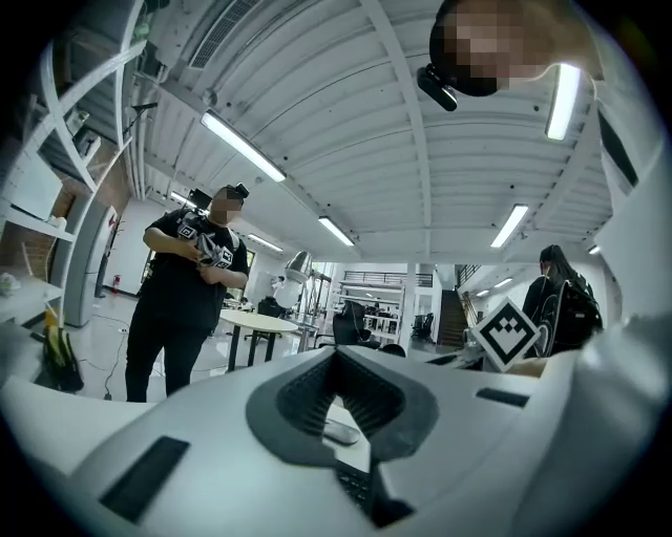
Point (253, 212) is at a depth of 3493 mm.
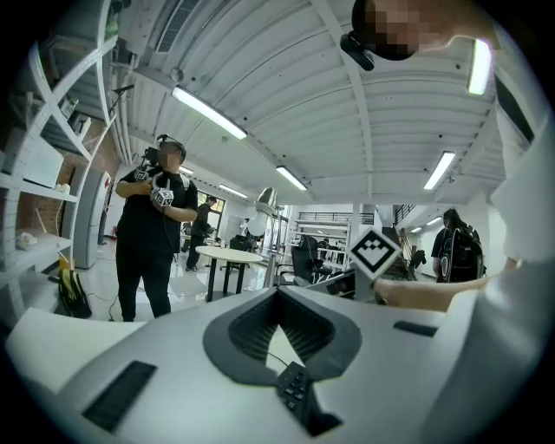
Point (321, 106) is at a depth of 1424 mm.
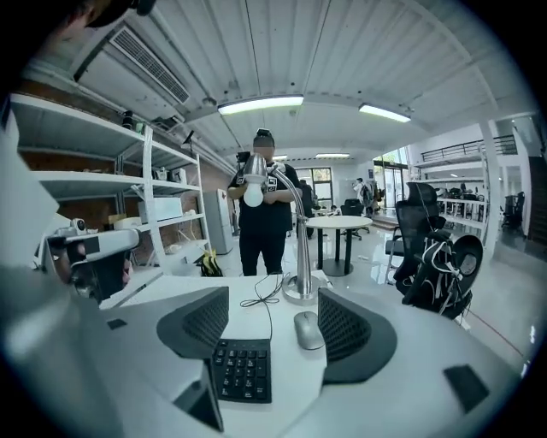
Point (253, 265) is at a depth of 1292 mm.
